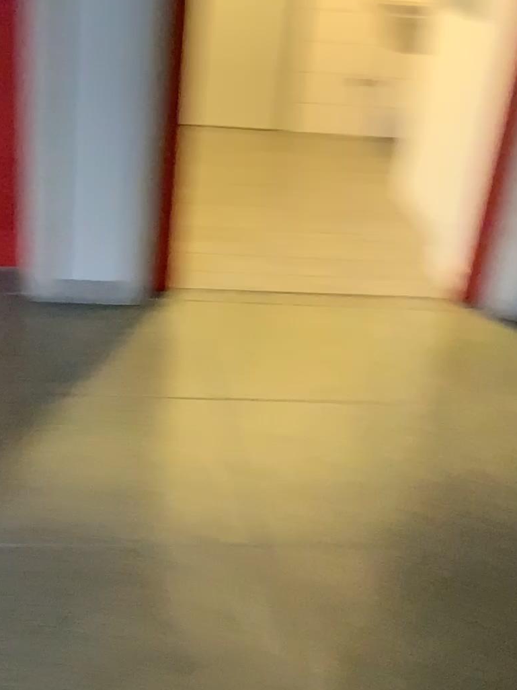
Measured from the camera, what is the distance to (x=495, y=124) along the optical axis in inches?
146

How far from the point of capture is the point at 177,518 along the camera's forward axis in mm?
2342

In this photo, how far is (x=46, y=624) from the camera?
196 cm

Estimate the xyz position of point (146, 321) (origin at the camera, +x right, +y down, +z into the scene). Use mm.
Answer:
(-346, -73, 3331)

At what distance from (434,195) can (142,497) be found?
2.42 meters

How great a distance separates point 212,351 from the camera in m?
3.17

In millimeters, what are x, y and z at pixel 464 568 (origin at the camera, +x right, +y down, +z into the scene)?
(447, 484, 2301)

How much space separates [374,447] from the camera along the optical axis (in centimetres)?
275

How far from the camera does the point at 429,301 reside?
12.3ft

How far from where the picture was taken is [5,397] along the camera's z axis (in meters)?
2.76

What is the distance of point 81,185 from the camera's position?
3.26 m

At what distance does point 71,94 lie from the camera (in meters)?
3.14

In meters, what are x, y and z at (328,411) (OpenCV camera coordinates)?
(0.19, 0.18, 2.90)

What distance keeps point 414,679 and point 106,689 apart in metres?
0.57
